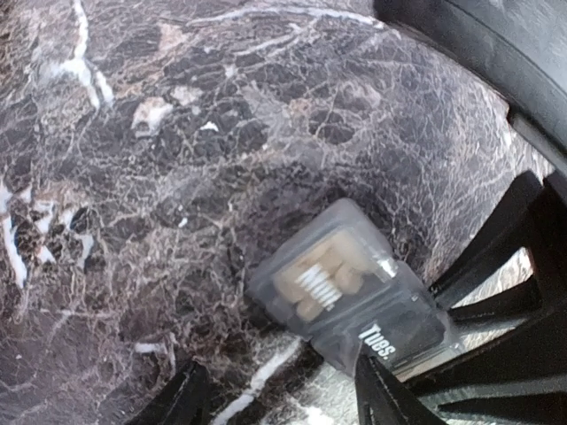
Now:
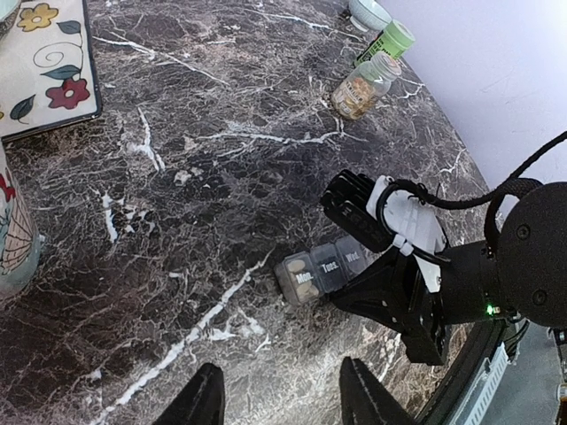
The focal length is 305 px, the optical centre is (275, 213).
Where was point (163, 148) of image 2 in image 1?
[112, 56]
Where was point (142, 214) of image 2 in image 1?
[66, 219]
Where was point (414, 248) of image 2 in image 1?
out of view
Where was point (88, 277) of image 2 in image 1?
[0, 354]
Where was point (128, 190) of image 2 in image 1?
[39, 167]
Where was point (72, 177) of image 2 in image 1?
out of view
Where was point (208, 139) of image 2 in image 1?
[215, 22]
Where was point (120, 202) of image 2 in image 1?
[26, 196]
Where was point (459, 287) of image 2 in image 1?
out of view
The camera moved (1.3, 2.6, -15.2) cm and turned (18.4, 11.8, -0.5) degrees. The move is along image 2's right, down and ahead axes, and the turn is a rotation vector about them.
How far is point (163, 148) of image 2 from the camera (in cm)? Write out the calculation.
Match in image 1: (112, 56)
Lens distortion: too large to triangulate
Depth: about 24.8 cm
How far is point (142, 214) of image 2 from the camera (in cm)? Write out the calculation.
Match in image 1: (66, 219)
Lens distortion: too large to triangulate
Depth: about 21.9 cm
